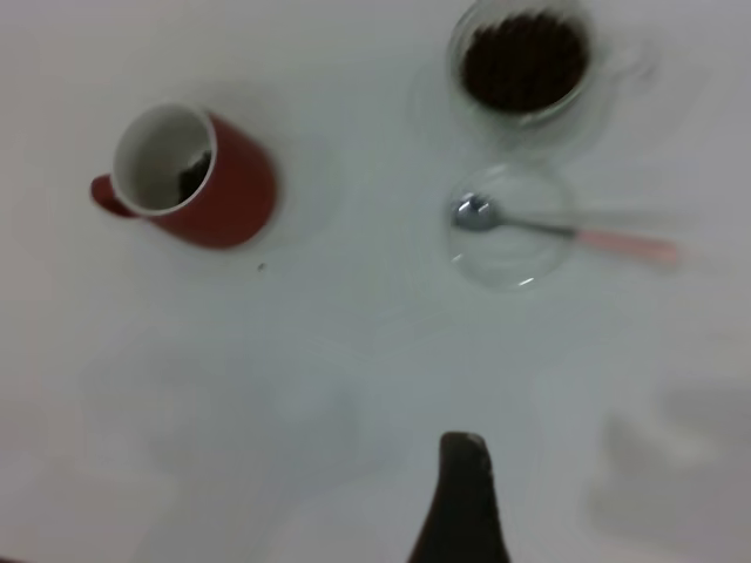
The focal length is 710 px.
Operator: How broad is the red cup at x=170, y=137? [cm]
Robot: around 11.1 cm
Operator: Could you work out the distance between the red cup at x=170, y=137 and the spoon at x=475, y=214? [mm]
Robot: around 218 mm
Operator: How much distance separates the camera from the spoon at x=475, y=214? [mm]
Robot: around 485 mm
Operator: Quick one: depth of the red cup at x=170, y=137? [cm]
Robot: around 49.9 cm
